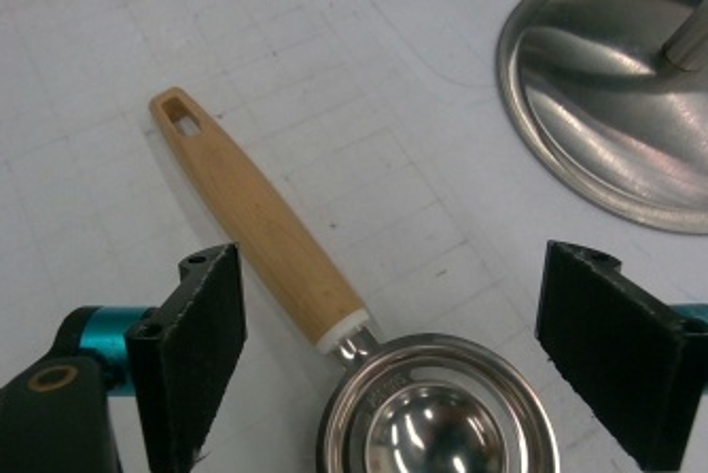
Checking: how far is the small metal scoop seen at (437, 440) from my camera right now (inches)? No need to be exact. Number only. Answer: 6
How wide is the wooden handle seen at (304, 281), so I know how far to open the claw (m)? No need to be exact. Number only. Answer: 0.02
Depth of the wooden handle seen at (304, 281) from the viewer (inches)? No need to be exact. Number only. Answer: 6
